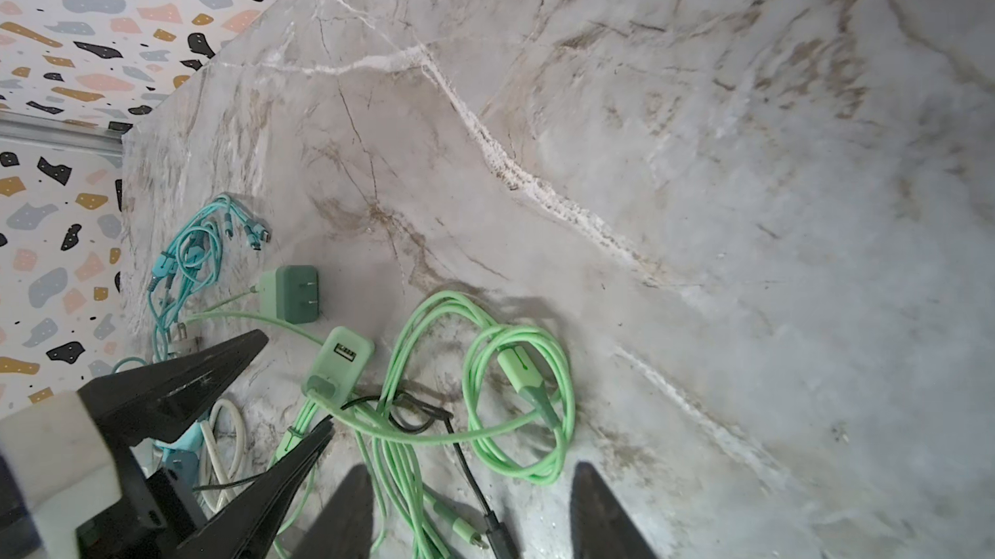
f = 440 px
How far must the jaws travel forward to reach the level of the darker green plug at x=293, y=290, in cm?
21 centimeters
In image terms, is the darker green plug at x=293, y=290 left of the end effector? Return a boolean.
true
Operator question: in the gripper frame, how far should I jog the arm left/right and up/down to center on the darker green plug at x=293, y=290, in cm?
left: 13 centimeters, down: 9 centimeters
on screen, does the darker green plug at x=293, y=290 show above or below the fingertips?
above
